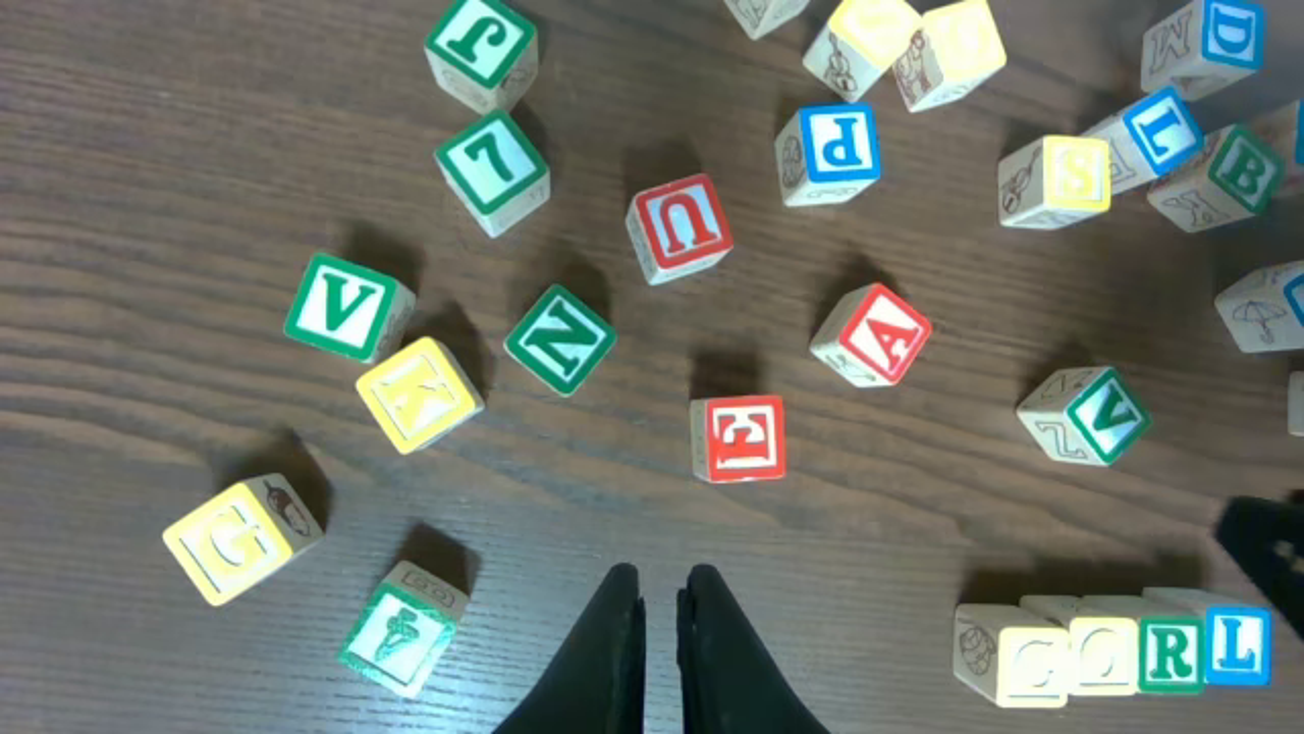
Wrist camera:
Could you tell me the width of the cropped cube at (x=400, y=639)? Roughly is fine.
3 cm.

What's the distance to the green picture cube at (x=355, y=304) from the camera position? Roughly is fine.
22 cm.

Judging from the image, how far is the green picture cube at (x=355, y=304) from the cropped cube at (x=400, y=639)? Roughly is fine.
11 cm.

